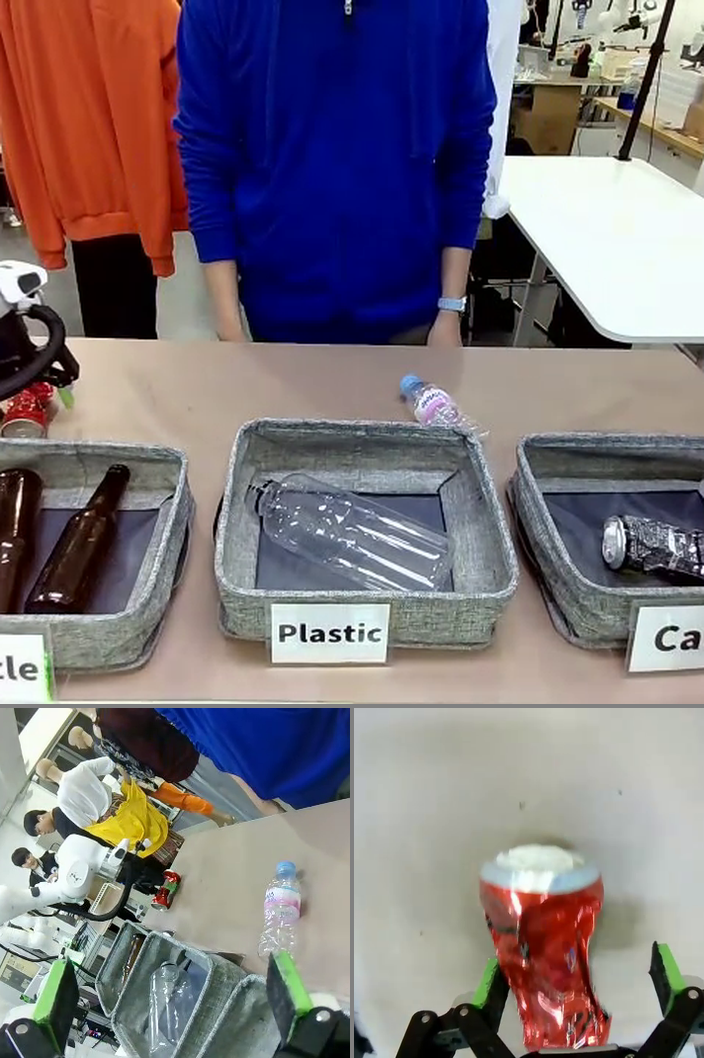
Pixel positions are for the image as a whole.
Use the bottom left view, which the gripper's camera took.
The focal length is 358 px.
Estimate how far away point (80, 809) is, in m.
2.423
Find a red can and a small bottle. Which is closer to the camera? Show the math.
Red can: pixel (166, 890), depth ~ 105.1 cm
Small bottle: pixel (280, 907), depth ~ 49.5 cm
Depths: 49.5 < 105.1
Closer: small bottle
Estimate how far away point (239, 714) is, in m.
0.572
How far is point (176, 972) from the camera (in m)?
0.722
